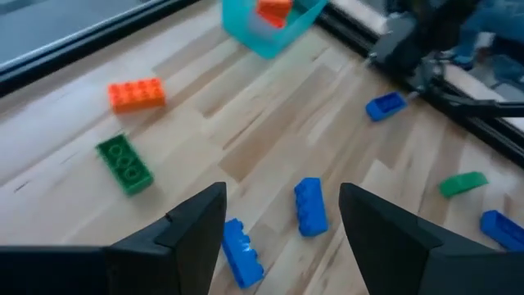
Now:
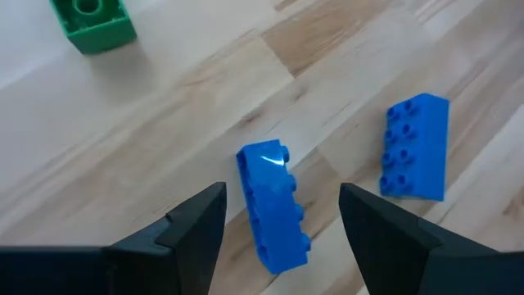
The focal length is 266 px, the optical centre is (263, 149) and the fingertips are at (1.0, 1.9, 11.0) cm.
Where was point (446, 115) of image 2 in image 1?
[319, 186]
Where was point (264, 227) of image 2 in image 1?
[239, 267]
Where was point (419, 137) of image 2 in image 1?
[308, 200]
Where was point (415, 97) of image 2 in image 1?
[303, 180]
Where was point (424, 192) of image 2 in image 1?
[317, 228]
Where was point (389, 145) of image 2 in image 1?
[298, 208]
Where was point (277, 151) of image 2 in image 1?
[236, 224]
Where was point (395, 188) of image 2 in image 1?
[304, 230]
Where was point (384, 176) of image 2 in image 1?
[300, 225]
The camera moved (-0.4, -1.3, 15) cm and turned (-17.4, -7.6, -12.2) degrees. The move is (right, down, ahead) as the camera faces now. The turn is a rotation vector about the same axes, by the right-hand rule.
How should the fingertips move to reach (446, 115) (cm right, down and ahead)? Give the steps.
Same point in image 1: (319, 186)
Lens distortion: small
Without the rotation = (319, 186) rotated by (17.4, 7.6, 12.2) degrees = (356, 120)
Disparity in x = 356 − 446 = -90 px
Pixels from centre = 356 − 263 = 93 px
Depth = (focal length × move right − pixels from centre × move ahead) ÷ disparity = (266 × (-0.4) − 93 × 15) ÷ (-90) = (-106.4 − 1395) ÷ (-90) = -1501.4 ÷ (-90) = 16.7 cm
Right of the camera ≈ 11.6 cm
Down from the camera ≈ -2.2 cm
Offset = (right, down, depth) − fingertips = (11.6, -2.2, 16.7) − (1.0, 1.9, 11.0) = (10.6, -4.1, 5.7) cm
Would closing now pinch that exact spot? no
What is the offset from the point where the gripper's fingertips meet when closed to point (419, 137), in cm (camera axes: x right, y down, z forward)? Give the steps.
Same point in image 1: (308, 200)
Lens distortion: small
Without the rotation = (308, 200) rotated by (17.4, 7.6, 12.2) degrees = (341, 132)
Disparity in x = 341 − 419 = -78 px
Pixels from centre = 341 − 263 = 78 px
Depth = (focal length × move right − pixels from centre × move ahead) ÷ disparity = (266 × (-0.4) − 78 × 15) ÷ (-78) = (-106.4 − 1170) ÷ (-78) = -1276.4 ÷ (-78) = 16.4 cm
Right of the camera = (x − centre x) × depth ÷ focal length = (419 − 263) × 16.4 ÷ 266 = 9.6 cm
Down from the camera = (y − centre y) × depth ÷ focal length = (137 − 149) × 16.4 ÷ 266 = -0.7 cm
Offset = (right, down, depth) − fingertips = (9.6, -0.7, 16.4) − (1.0, 1.9, 11.0) = (8.6, -2.6, 5.4) cm
Would closing now pinch that exact spot? no
